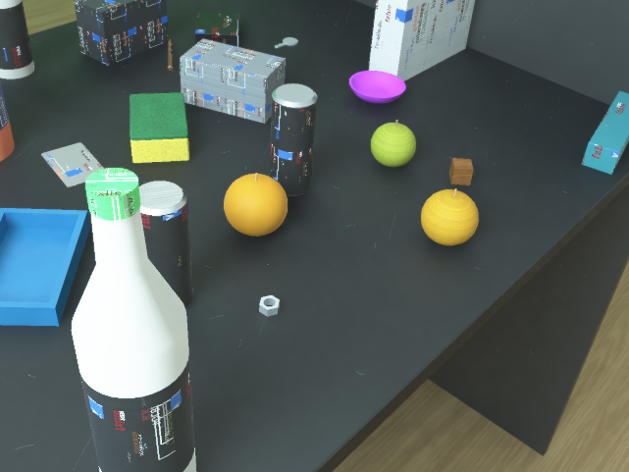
**What's the distance to the sponge at column 158, row 128 from the camera position?
A: 39 in B: 124 in C: 69 in**
A

**Depth to the can at column 292, row 137, please.
A: 35 in B: 13 in C: 22 in**
A

**How far off is the sponge at column 158, row 128 from the can at column 292, row 137?
A: 2 in B: 8 in C: 4 in**
B

**What margin of depth does the box at column 122, row 21 have over the point at column 13, row 139?
A: 7 in B: 16 in C: 4 in D: 10 in**
A

